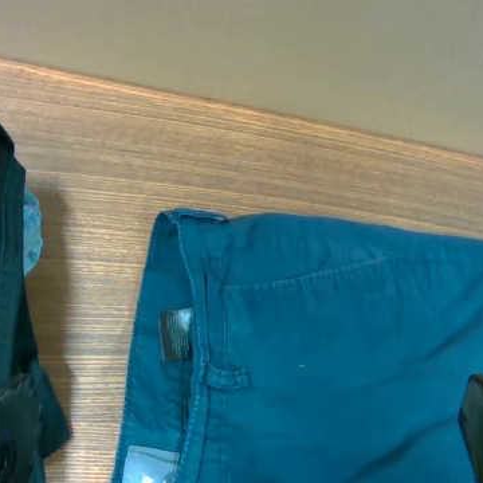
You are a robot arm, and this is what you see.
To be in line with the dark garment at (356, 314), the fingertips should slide 8.1 centimeters right.
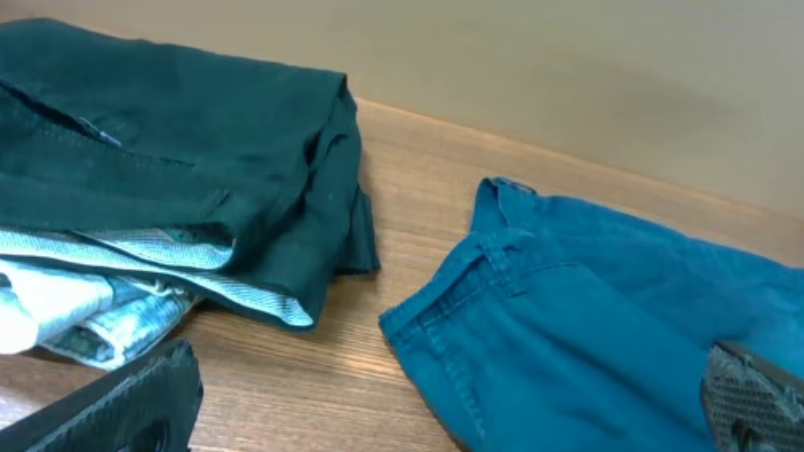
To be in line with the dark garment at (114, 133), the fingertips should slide 20.3 centimeters left.
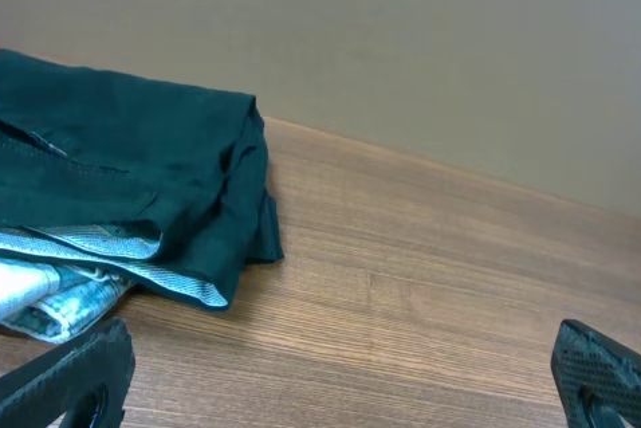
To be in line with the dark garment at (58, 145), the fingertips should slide 20.3 centimeters left.
